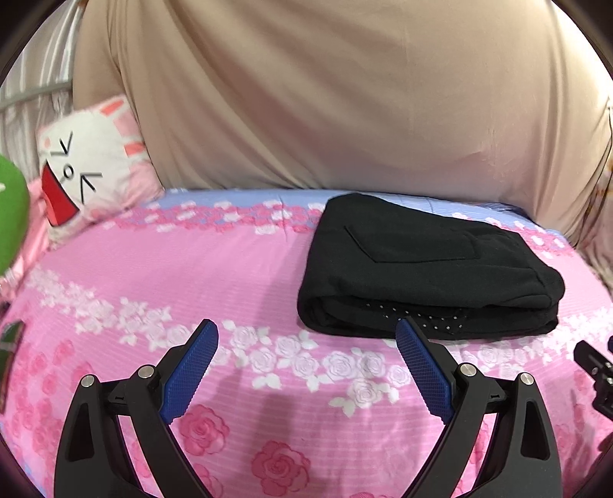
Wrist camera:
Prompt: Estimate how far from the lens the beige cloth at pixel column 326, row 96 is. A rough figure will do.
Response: 13 inches

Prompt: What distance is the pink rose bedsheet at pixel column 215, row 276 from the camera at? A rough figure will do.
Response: 10 inches

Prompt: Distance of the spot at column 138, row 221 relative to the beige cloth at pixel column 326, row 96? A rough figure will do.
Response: 18 inches

